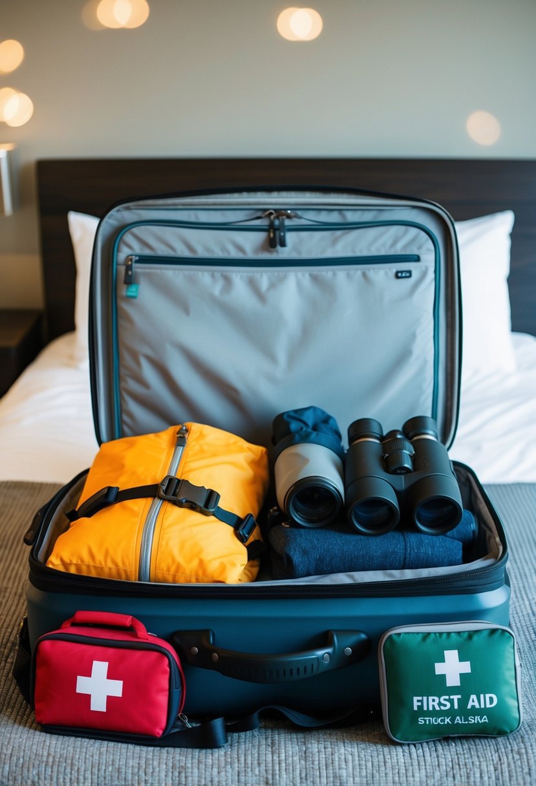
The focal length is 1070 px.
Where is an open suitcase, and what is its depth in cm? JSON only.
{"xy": [258, 361], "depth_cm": 125.0}
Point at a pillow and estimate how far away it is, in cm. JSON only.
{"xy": [485, 293], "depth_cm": 171.8}
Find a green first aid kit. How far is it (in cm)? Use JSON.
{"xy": [449, 681], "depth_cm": 95.8}
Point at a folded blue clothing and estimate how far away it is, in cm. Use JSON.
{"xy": [363, 550], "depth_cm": 103.8}
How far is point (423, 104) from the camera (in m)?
1.869
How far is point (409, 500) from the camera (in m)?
1.059
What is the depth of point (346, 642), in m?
0.982
